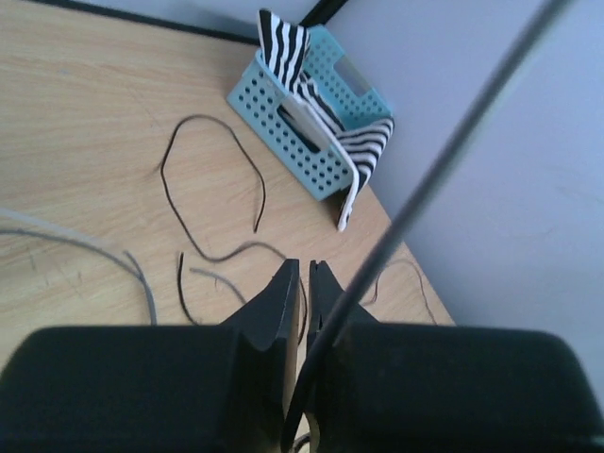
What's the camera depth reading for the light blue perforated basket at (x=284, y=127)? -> Approximately 48.2cm.
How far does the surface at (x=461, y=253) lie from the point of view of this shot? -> Approximately 69.8cm.
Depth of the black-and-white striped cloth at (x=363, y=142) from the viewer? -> Approximately 56.8cm.
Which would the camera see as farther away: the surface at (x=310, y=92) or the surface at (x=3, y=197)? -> The surface at (x=310, y=92).
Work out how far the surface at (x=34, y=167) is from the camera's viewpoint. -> Approximately 28.3cm.
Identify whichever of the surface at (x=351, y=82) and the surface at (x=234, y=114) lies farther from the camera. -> The surface at (x=351, y=82).
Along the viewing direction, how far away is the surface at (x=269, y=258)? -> Approximately 41.6cm.
